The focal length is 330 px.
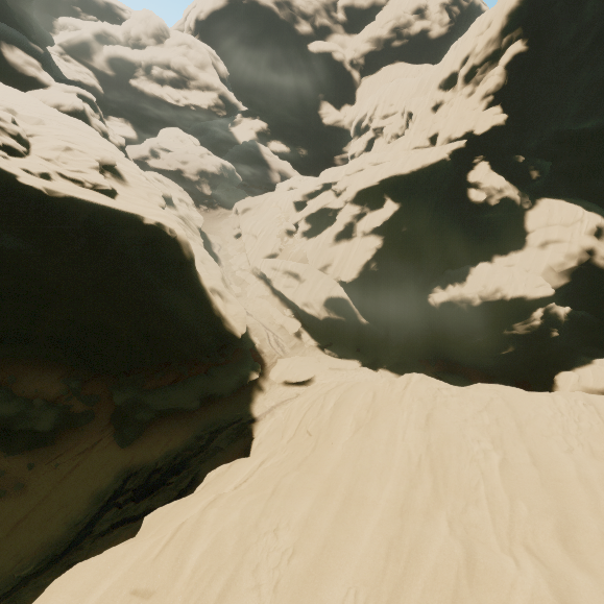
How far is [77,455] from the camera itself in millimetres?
17289

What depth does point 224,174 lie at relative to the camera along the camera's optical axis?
59.0m

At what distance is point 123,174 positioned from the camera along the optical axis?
23.3 meters

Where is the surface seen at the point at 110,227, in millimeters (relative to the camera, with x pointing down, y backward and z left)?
(-3909, -18107, 10134)

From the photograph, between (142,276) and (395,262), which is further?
(395,262)

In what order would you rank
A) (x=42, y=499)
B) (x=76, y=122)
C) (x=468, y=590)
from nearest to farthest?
(x=468, y=590), (x=42, y=499), (x=76, y=122)

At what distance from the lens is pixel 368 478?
30.2 ft

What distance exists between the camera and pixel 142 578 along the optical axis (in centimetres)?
771

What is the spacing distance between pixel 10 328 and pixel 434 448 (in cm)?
1878

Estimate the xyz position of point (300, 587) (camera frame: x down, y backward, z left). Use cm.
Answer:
(616, -701, 1)

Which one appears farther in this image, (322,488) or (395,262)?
(395,262)

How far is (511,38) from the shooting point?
31104mm

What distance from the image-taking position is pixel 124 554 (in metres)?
8.60

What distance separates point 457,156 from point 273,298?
2310 cm

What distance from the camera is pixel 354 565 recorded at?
7.27 meters

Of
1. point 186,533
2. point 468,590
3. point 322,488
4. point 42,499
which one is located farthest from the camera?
point 42,499

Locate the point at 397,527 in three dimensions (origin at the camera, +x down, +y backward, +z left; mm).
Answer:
(5443, -7839, -2329)

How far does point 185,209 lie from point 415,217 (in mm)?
25089

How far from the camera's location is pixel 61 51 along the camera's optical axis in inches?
2702

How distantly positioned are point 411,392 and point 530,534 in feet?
19.0

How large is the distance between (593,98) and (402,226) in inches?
929

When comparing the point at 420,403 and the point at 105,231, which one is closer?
the point at 420,403

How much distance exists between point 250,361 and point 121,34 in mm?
89342
